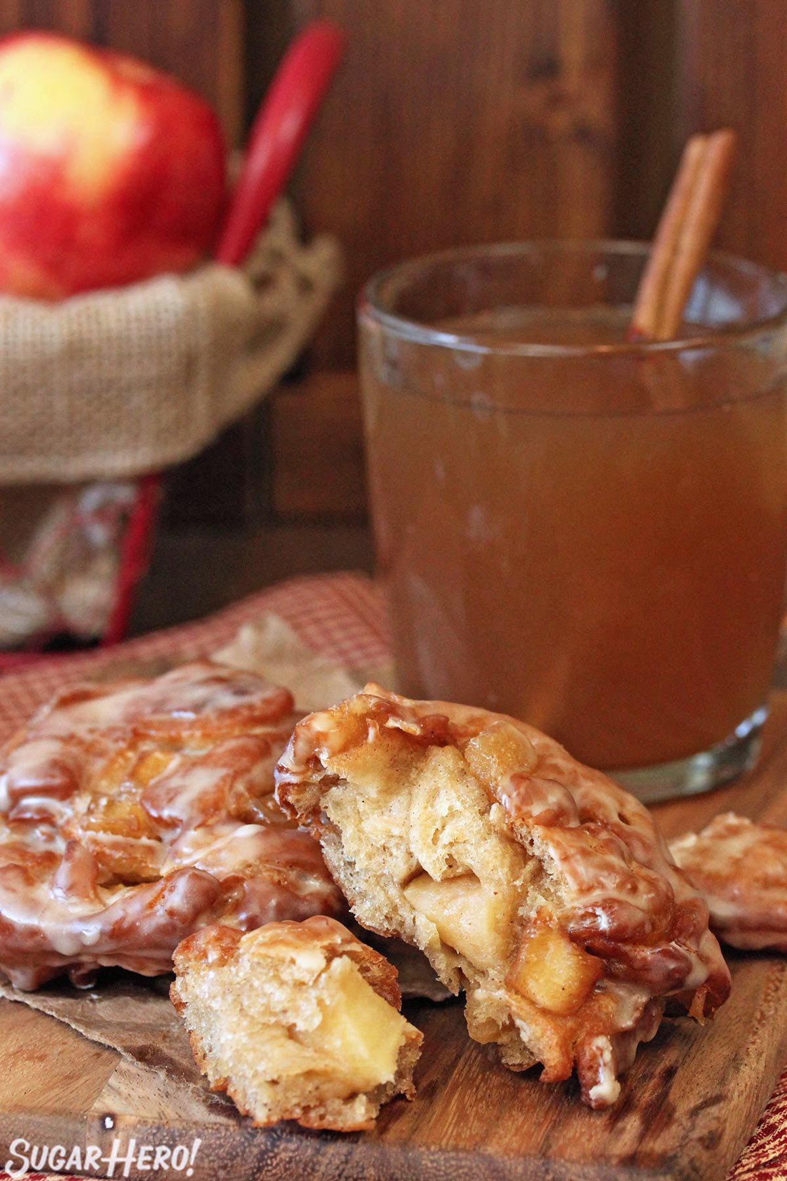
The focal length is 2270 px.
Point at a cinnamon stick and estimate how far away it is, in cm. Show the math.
Position in the image: (682, 236)
Opposite edges: (646, 338), (725, 130)
Size in pixels = √((725 - 646)² + (338 - 130)²) = 222 px
Real size ≈ 4.5 cm
Depth = focal length × real size / size in pixels = 2270 × 4.5 / 222 = 46.0 cm
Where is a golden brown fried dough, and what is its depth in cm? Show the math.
Position in the image: (506, 876)
Opposite edges: (308, 717), (701, 1018)
Size in pixels = √((701 - 308)² + (1018 - 717)²) = 495 px
Real size ≈ 7.7 cm
Depth = focal length × real size / size in pixels = 2270 × 7.7 / 495 = 35.3 cm
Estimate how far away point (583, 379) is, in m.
0.412
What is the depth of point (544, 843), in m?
0.348
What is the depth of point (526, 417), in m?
0.416
